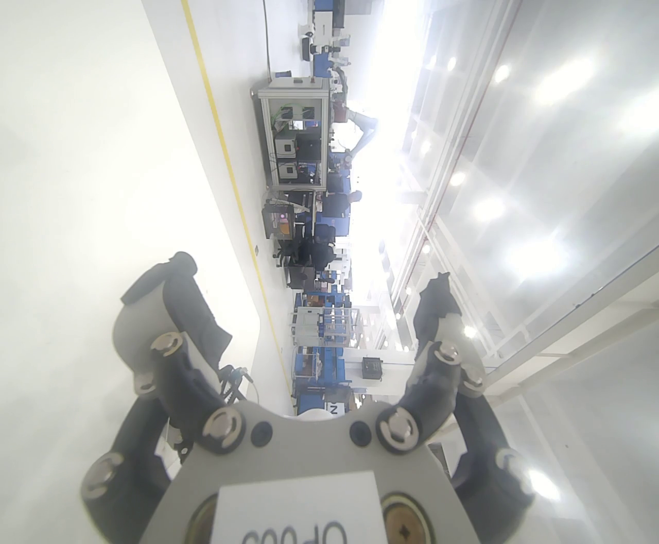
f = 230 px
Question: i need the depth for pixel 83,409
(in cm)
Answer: ~25.3 centimetres

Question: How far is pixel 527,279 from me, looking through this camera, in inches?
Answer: ~141.9 inches

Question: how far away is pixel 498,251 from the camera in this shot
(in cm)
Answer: ~419.9 centimetres

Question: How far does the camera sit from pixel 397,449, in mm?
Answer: ~63 millimetres

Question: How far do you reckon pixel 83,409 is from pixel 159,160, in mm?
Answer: ~339 millimetres

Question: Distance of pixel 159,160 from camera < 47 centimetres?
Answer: yes

